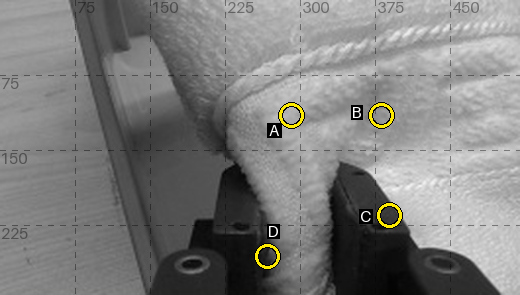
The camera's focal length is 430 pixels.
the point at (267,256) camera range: 9 centimetres
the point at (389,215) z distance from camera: 8 centimetres
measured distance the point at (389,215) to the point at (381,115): 3 centimetres
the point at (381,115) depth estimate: 10 centimetres
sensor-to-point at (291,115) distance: 9 centimetres
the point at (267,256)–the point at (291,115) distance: 3 centimetres
